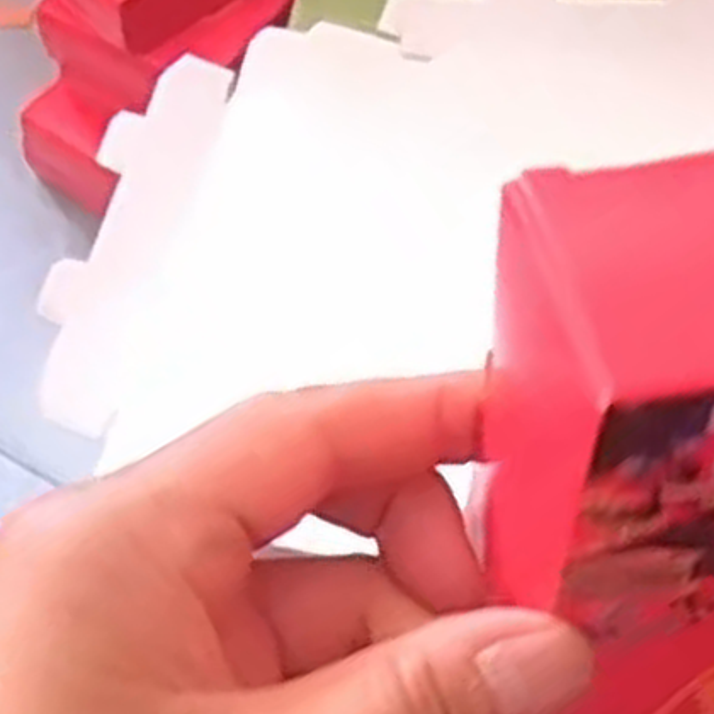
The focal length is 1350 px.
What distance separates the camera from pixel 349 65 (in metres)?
0.789

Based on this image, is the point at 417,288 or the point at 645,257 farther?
the point at 417,288

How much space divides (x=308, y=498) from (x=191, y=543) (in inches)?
0.83

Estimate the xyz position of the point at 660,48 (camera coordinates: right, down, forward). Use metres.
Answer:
(0.172, -0.174, 0.773)

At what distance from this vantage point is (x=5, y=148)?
3.442ft

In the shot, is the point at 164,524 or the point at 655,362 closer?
the point at 655,362

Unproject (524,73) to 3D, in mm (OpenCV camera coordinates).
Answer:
(96, -160, 780)

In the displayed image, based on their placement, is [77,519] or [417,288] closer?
[77,519]

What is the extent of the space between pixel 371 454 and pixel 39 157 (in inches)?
32.18

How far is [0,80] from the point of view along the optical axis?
1.080 meters

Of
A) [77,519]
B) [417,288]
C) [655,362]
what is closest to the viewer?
[655,362]

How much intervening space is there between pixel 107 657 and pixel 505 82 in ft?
2.128

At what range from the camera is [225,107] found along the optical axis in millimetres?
771

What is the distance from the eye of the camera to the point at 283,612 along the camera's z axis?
21.4cm

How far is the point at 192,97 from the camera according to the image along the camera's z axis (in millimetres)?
772

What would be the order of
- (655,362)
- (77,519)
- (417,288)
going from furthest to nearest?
(417,288) > (77,519) > (655,362)

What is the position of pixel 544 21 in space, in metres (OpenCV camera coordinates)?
(0.108, -0.191, 0.787)

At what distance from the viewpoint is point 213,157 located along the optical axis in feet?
2.465

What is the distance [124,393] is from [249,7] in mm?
297

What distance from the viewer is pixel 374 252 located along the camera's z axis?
2.408ft

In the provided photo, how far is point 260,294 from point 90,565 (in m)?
0.545

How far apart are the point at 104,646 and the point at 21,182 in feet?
2.945

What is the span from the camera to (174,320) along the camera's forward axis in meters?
0.698
